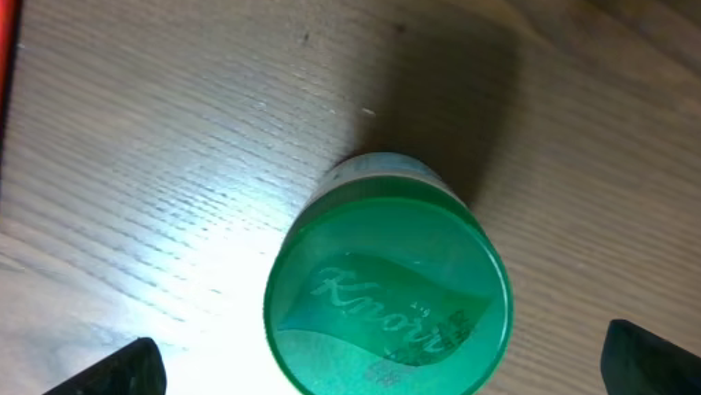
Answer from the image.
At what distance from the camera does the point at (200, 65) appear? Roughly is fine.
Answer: ~0.19m
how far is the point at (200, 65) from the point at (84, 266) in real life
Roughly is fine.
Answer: ~0.11m
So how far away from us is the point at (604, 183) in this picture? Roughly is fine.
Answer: ~0.19m
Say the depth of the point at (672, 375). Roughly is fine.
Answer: ~0.07m
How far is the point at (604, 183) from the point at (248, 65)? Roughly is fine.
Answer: ~0.16m
